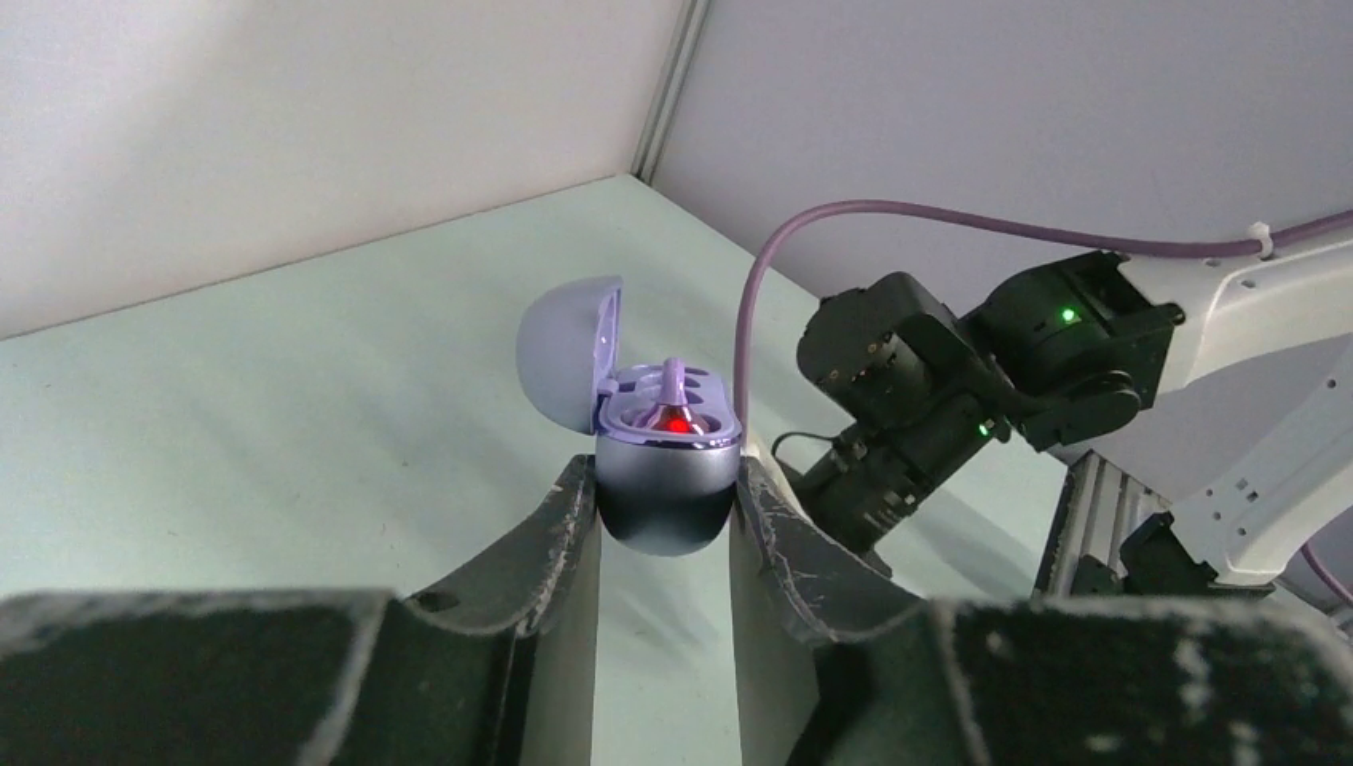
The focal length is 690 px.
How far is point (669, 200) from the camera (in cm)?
105.6
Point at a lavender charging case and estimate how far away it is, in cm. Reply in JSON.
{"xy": [664, 471], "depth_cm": 12.0}
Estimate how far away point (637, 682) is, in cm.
45.0
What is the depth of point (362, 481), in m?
0.49
